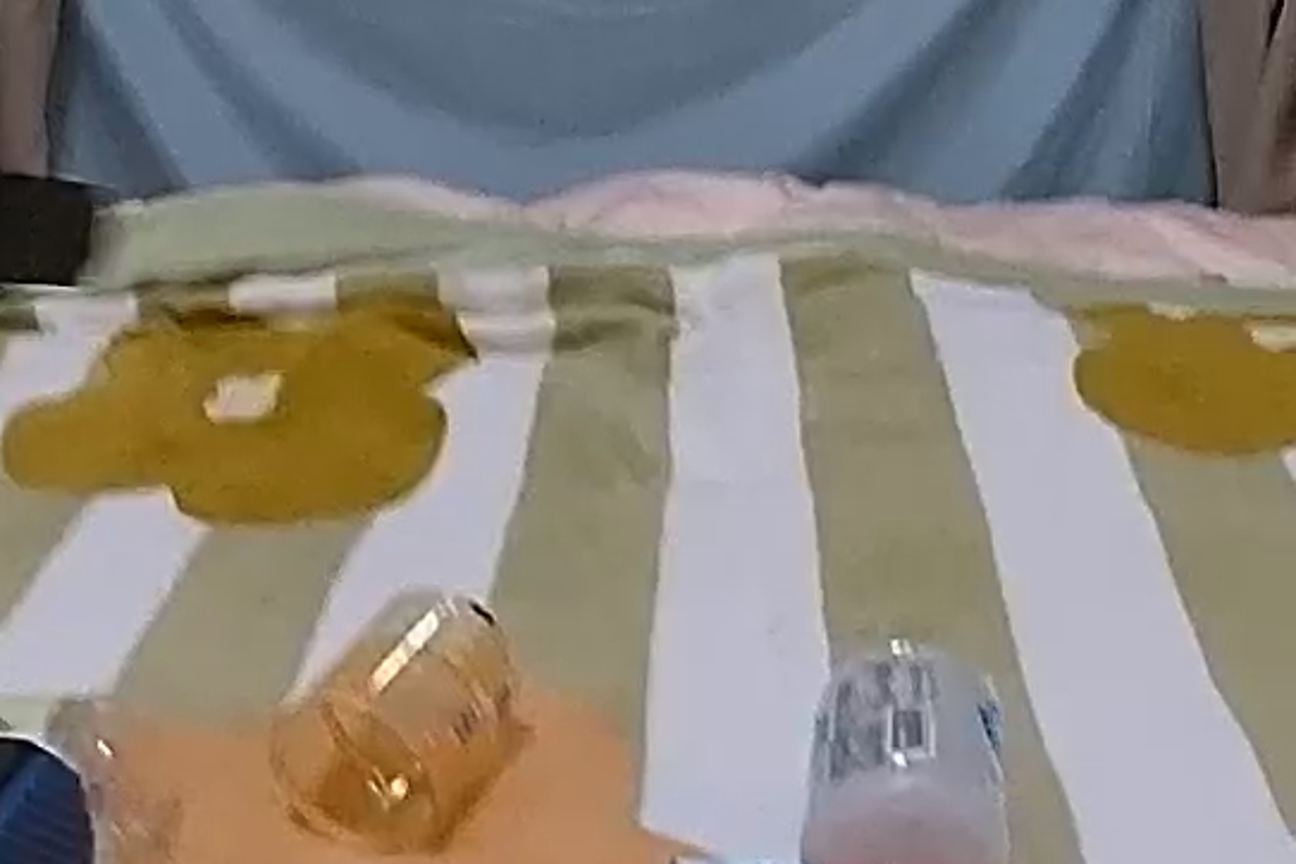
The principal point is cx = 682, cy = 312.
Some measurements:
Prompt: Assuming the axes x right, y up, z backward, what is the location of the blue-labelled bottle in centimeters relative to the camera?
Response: (6.2, -11.2, -39.9)

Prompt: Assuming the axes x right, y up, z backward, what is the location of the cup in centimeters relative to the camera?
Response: (-8.8, -11.8, -44.6)

